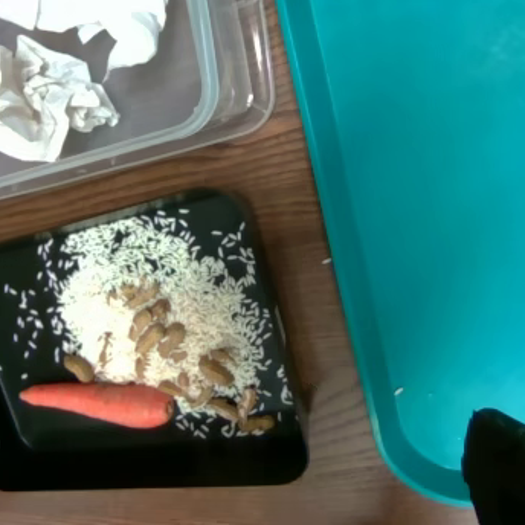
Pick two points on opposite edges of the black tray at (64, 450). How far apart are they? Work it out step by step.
Real size ≈ 19.3 cm
Edge pixels: (72, 225), (143, 485)
Size in pixels = √((143 - 72)² + (485 - 225)²) = 270 px
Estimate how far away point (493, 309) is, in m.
0.274
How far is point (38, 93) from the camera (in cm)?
28.7
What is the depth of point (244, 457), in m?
0.338
